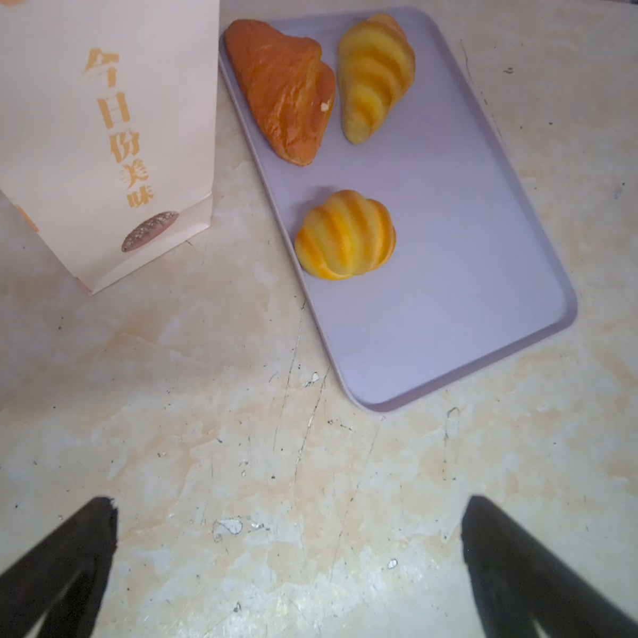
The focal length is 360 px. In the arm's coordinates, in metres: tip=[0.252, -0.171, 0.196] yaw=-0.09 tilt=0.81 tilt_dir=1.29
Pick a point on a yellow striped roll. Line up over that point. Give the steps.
Yellow striped roll: at (346, 240)
Spot straight below the gripper: (234, 473)
Error right in the image ≈ 0.077 m
Error up in the image ≈ 0.162 m
Image right, in the arm's axes = (cos(yaw), sin(yaw)) = (cos(-0.09), sin(-0.09)) = (0.996, -0.090)
Image up, in the arm's axes = (-sin(yaw), cos(yaw)) = (0.090, 0.996)
Move = error right × image right + error up × image up = 0.077 × (0.996, -0.090) + 0.162 × (0.090, 0.996) = (0.091, 0.154) m
Goal = tip + move = (0.252, -0.171) + (0.091, 0.154) = (0.343, -0.017) m
Length of the move = √(0.091² + 0.154²) = 0.179 m
Lined up to begin with (within 0.02 m)? 0.179 ≥ 0.02, so no
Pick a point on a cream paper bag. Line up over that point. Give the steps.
Cream paper bag: at (73, 89)
Spot straight below the gripper: (234, 473)
Error right in the image ≈ -0.081 m
Error up in the image ≈ 0.141 m
Image right, in the arm's axes = (cos(yaw), sin(yaw)) = (cos(-0.09), sin(-0.09)) = (0.996, -0.090)
Image up, in the arm's axes = (-sin(yaw), cos(yaw)) = (0.090, 0.996)
Move = error right × image right + error up × image up = -0.081 × (0.996, -0.090) + 0.141 × (0.090, 0.996) = (-0.068, 0.148) m
Goal = tip + move = (0.252, -0.171) + (-0.068, 0.148) = (0.184, -0.023) m
Length of the move = √((-0.068)² + 0.148²) = 0.163 m
Lined up to begin with (within 0.02 m)? 0.163 ≥ 0.02, so no
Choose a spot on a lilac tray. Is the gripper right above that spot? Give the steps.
Lilac tray: at (470, 293)
Spot straight below the gripper: (234, 473)
Error right in the image ≈ 0.217 m
Error up in the image ≈ 0.146 m
Image right, in the arm's axes = (cos(yaw), sin(yaw)) = (cos(-0.09), sin(-0.09)) = (0.996, -0.090)
Image up, in the arm's axes = (-sin(yaw), cos(yaw)) = (0.090, 0.996)
Move = error right × image right + error up × image up = 0.217 × (0.996, -0.090) + 0.146 × (0.090, 0.996) = (0.229, 0.126) m
Goal = tip + move = (0.252, -0.171) + (0.229, 0.126) = (0.481, -0.045) m
Length of the move = √(0.229² + 0.126²) = 0.261 m
Lined up (within 0.02 m)? 0.261 ≥ 0.02, so no
